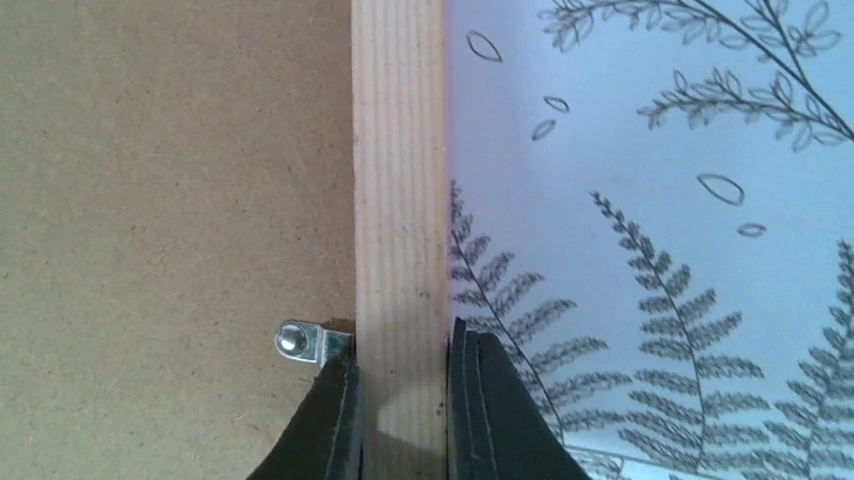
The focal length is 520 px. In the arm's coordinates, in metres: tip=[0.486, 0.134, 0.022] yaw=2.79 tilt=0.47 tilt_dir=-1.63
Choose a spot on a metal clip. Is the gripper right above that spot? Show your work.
Metal clip: at (309, 342)
Where the gripper would land: (394, 379)
Error right in the picture ≈ -0.018 m
Error up in the picture ≈ 0.004 m
Picture right, in the arm's axes = (cos(yaw), sin(yaw)) = (cos(2.79), sin(2.79)) = (-0.939, 0.344)
Picture up, in the arm's axes = (-sin(yaw), cos(yaw)) = (-0.344, -0.939)
Move = error right · picture right + error up · picture up = -0.018 · (-0.939, 0.344) + 0.004 · (-0.344, -0.939) = (0.016, -0.010) m
New position = tip + move = (0.486, 0.134) + (0.016, -0.010) = (0.502, 0.124) m
Length of the move = √(0.016² + (-0.010)²) = 0.019 m
Lined up (within 0.02 m)? 0.019 < 0.02, so yes
